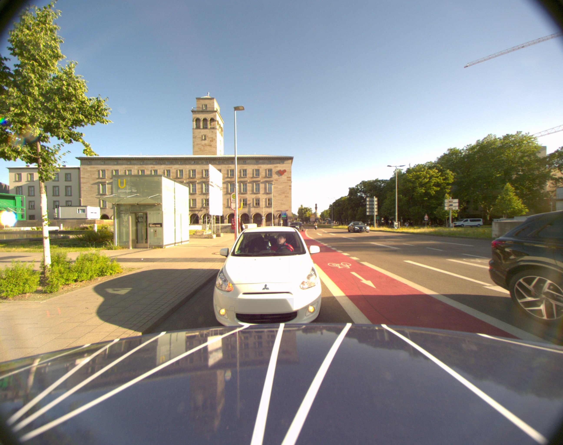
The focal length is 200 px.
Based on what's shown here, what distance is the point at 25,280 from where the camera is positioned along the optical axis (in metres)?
4.14

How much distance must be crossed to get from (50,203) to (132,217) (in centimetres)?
7601

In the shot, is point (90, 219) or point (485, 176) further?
point (485, 176)

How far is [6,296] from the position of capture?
3.84 meters

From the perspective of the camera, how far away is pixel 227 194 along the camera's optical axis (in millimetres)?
55741

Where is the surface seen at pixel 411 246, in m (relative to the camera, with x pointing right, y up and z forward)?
(7.59, -1.30, 11.64)

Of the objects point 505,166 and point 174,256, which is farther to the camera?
point 505,166

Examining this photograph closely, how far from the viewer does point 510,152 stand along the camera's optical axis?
5246 centimetres

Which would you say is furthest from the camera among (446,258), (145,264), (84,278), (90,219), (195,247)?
(90,219)

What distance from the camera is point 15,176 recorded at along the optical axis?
57964 mm

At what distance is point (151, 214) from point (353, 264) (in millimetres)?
11082

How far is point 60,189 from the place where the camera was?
58.2 metres

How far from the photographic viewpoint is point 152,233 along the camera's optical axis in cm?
1136

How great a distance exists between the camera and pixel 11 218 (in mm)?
44501

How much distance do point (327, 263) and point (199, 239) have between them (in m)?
14.0

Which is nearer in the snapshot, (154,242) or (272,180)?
(154,242)

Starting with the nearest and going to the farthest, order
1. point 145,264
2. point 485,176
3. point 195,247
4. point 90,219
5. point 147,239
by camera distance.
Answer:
point 145,264
point 147,239
point 195,247
point 90,219
point 485,176

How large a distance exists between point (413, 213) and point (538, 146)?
35.3m

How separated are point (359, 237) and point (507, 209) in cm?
2393

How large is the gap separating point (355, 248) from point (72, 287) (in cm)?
1171

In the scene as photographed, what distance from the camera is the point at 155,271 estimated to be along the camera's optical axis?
660 cm

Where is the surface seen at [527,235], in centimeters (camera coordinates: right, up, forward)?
(382, -17, 308)

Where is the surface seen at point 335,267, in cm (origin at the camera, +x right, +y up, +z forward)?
(194, -155, 723)
